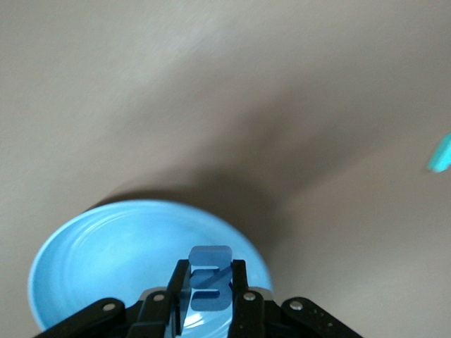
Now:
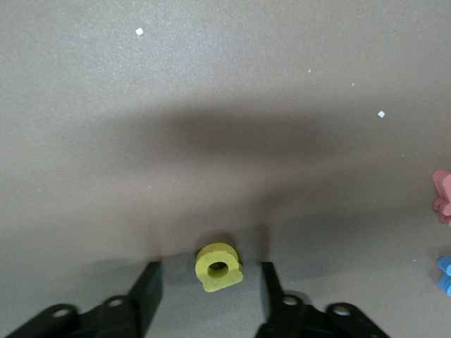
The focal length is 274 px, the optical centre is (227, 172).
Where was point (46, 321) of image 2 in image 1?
on the gripper
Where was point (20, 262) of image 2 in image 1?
[394, 224]
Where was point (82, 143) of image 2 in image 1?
[432, 139]
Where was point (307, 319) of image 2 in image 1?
on the gripper
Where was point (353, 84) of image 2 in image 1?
out of view
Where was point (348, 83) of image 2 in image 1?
out of view
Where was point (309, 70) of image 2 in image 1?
out of view
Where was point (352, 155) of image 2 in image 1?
out of view
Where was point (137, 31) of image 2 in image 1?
out of view
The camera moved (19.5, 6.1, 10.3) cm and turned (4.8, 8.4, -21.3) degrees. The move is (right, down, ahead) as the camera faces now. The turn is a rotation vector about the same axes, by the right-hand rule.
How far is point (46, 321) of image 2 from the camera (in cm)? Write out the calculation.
In image 1: it moves with the camera, so can't triangulate
Depth ≈ 9.9 cm
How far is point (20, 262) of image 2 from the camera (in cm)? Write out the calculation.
In image 1: (394, 224)
Lens distortion: small
Corrected for the turn = (394, 224) rotated by (-4.8, -8.4, 21.3) degrees = (315, 291)
Shift in x = 315 − 20 = 295 px
Pixels from centre = 315 − 227 = 88 px
Depth = (focal length × move right − pixels from centre × move ahead) ÷ shift = (274 × 19.5 − 88 × 10.3) ÷ 295 = (5343 − 906.4) ÷ 295 = 4436.6 ÷ 295 = 15.0 cm
